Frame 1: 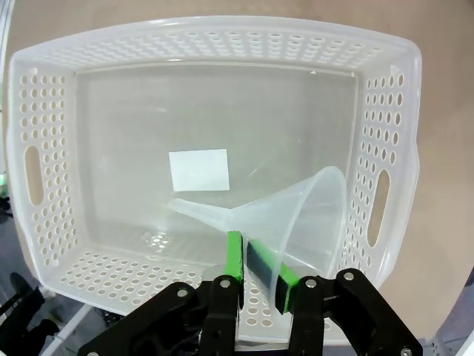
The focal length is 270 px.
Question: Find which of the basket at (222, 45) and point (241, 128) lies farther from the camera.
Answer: point (241, 128)

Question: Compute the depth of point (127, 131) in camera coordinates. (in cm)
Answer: around 22.6 centimeters

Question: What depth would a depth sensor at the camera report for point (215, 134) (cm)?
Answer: around 21.8 centimeters

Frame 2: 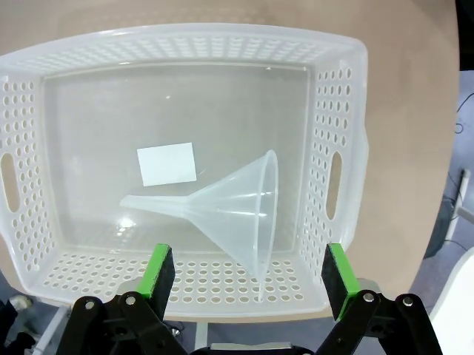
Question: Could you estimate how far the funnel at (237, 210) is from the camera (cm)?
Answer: around 24.0 centimeters

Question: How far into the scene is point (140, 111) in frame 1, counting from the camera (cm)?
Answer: around 22.0 centimeters

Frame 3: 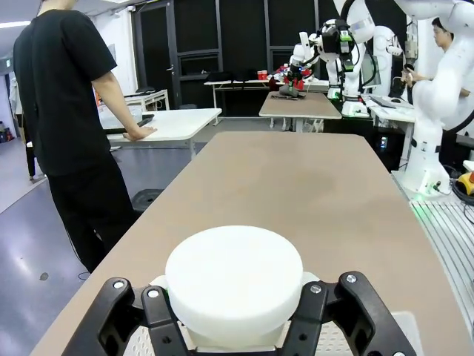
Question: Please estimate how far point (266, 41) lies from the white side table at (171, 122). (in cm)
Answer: around 390.1 centimeters

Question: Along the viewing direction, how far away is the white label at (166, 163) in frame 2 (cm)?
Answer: around 23.8 centimeters

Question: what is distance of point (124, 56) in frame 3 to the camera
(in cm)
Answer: around 496.6 centimeters

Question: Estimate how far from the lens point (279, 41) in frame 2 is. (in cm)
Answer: around 15.8 centimeters

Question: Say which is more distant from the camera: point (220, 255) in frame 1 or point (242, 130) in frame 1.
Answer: point (220, 255) in frame 1

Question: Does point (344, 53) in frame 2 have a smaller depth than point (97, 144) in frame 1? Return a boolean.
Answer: true

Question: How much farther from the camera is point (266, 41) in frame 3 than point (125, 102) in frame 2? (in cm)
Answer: 418.3 centimeters

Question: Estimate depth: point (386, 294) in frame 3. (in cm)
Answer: around 32.4 centimeters

